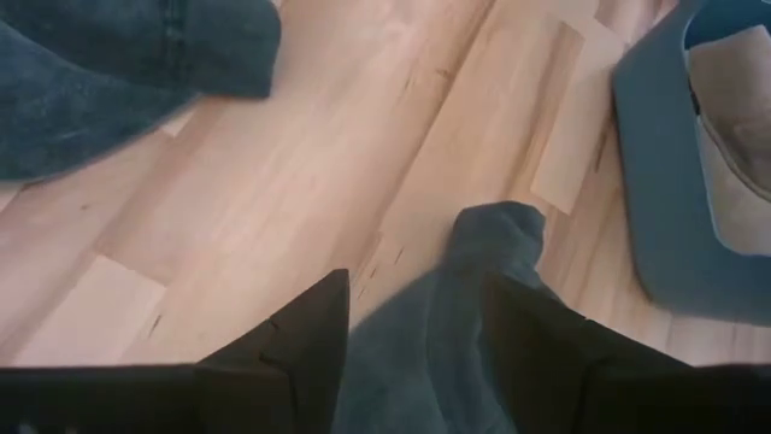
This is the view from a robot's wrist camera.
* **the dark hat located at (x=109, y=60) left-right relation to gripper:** left
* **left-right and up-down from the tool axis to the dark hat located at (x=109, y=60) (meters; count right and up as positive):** (-0.157, 0.062)
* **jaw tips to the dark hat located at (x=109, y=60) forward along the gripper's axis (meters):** 0.126
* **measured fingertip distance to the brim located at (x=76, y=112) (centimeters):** 22.1
